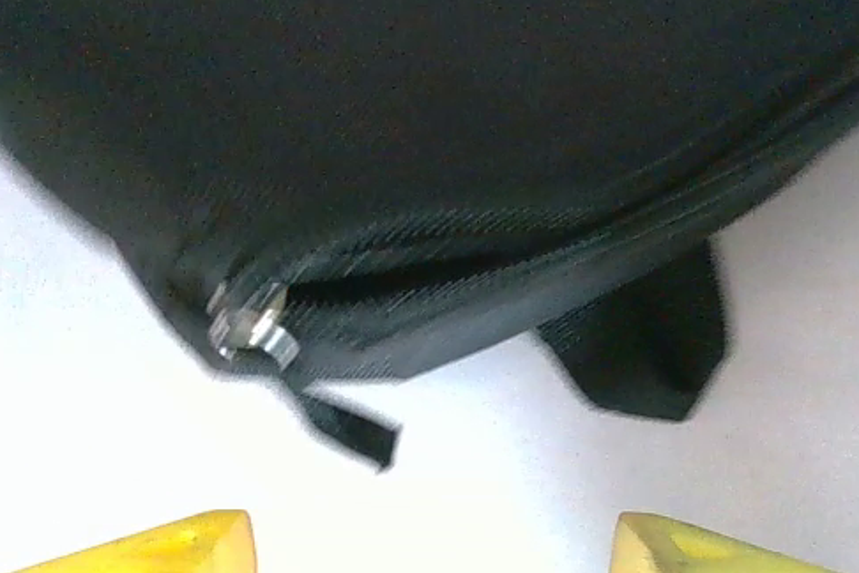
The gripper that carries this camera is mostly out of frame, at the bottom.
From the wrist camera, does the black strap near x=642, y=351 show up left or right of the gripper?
It's right for the black strap near x=642, y=351.
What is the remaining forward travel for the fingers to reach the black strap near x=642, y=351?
That'd be 81 mm.
